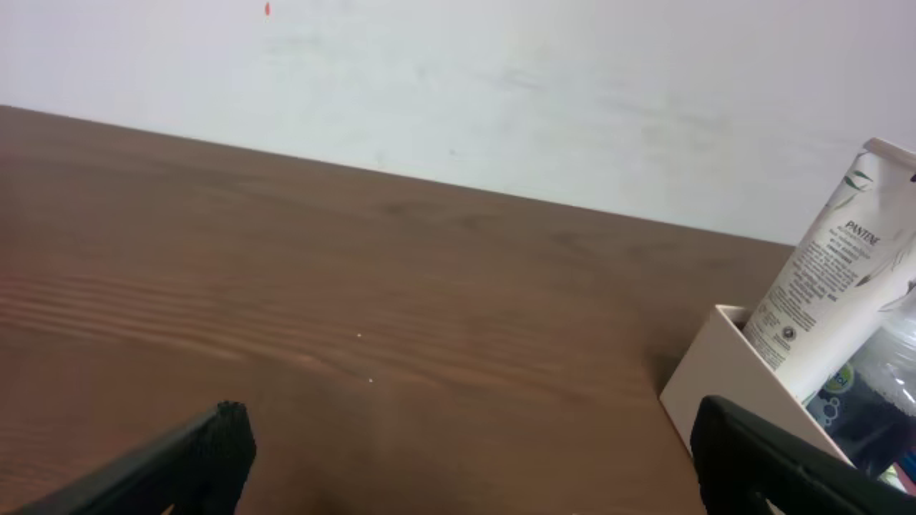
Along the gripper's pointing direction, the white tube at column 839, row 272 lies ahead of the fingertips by 0.140 m.
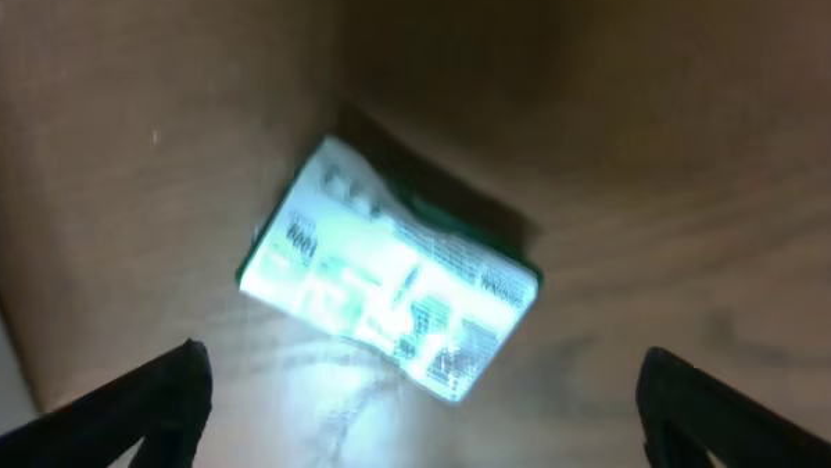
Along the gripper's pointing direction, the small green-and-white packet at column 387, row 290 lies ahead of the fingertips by 0.047 m.
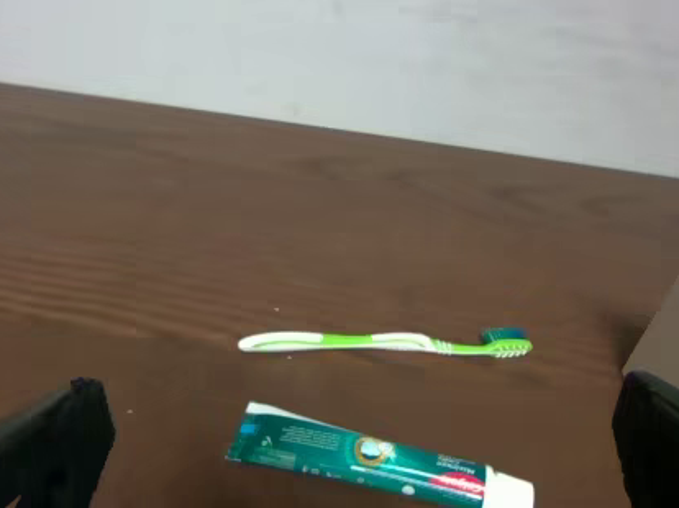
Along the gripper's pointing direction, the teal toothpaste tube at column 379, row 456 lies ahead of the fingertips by 0.105 m.
